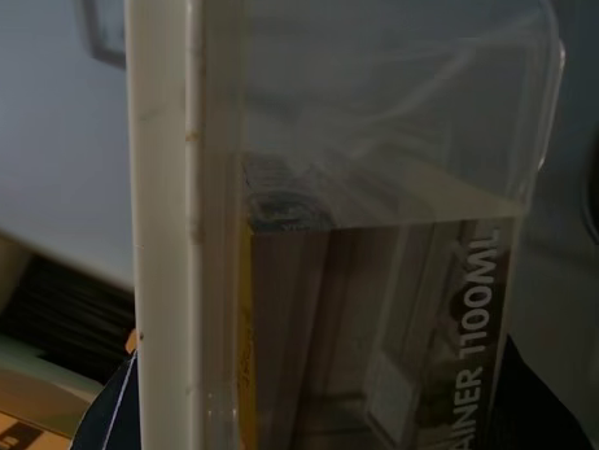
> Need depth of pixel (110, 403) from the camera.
around 0.071 m
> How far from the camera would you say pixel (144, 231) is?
around 0.057 m
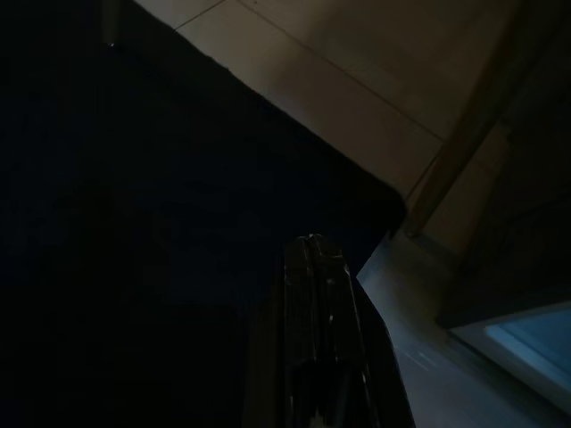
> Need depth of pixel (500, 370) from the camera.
around 0.550 m
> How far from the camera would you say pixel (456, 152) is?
around 0.535 m
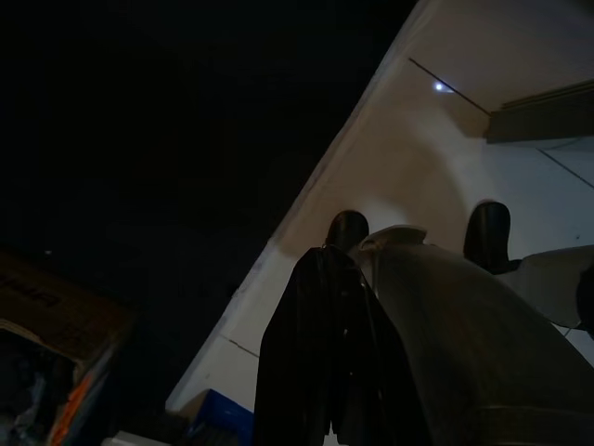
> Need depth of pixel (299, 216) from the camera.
around 0.659 m
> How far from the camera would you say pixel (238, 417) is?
around 0.706 m
